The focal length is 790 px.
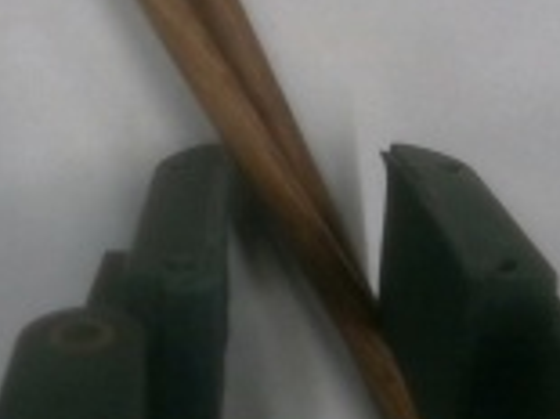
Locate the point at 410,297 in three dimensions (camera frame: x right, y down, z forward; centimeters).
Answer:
(1.4, 0.9, 8.5)

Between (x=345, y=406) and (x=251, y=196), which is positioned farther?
(x=345, y=406)

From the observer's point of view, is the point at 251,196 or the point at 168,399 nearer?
the point at 168,399

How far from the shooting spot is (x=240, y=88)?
4.16 inches

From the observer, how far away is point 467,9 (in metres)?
0.12

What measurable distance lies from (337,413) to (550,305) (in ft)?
0.19

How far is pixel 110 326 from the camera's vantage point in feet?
0.21

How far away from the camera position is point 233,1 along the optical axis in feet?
0.35

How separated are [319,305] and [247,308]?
1.0 cm

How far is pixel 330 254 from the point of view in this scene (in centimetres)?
9.7

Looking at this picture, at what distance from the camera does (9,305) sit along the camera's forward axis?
0.10 metres

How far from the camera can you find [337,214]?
0.11 meters

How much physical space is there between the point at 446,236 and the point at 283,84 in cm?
4.5

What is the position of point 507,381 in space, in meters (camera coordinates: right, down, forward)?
(0.020, 0.015, 0.071)

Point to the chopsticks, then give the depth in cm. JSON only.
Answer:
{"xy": [233, 110], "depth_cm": 10.0}

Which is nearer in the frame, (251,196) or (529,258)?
(529,258)

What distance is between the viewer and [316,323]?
0.385 ft

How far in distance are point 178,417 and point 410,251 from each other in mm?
31
